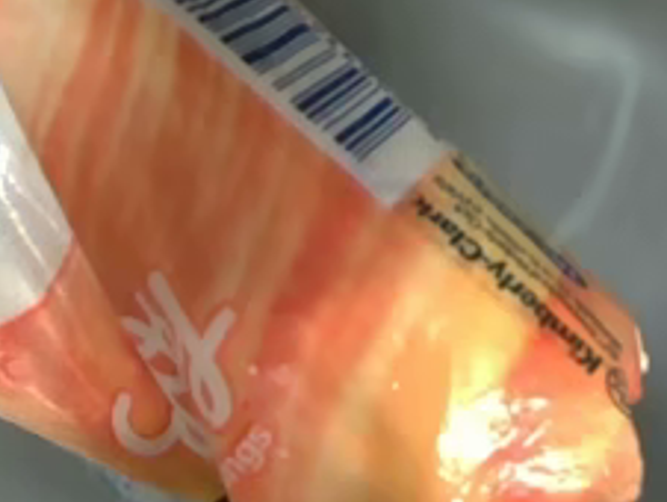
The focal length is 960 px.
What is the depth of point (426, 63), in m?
0.101
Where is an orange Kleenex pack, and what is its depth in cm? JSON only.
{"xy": [125, 211], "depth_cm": 7.4}
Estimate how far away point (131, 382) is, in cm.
7.5
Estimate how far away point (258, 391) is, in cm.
7.2
